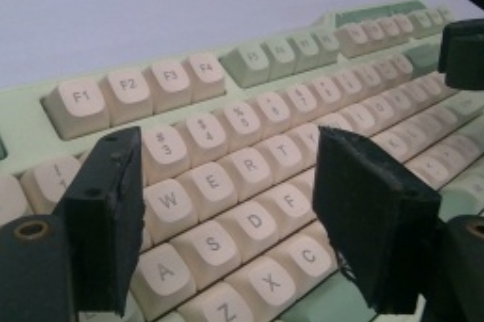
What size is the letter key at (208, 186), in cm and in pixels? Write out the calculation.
Physical span: about 1.6 cm
Opposite edges: (199, 168), (220, 210)
Span in pixels = sqrt((220 - 199)^2 + (210 - 168)^2) = 47 px
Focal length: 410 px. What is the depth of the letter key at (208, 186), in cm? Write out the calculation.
Distance = focal length * physical span / span in pixels = 410 * 1.6 / 47 = 14.0 cm
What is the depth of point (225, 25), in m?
0.271
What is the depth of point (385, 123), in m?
0.201
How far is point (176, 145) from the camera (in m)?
0.143
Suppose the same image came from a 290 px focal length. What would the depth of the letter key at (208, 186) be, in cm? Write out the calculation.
Distance = focal length * physical span / span in pixels = 290 * 1.6 / 47 = 9.9 cm
